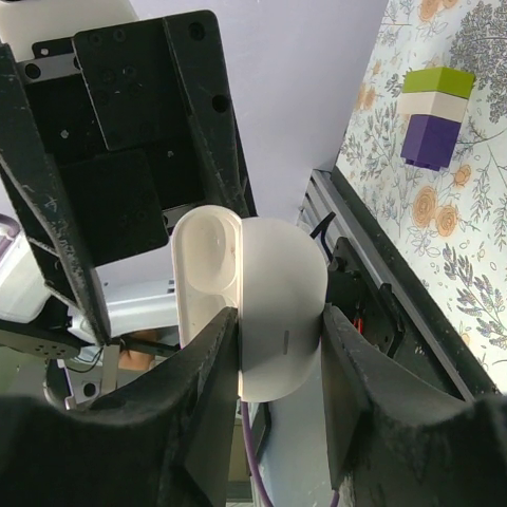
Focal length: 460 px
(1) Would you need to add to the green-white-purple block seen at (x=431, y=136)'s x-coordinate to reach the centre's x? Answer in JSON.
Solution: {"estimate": "no"}
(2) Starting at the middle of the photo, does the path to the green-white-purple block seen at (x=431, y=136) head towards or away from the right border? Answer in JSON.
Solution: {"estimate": "towards"}
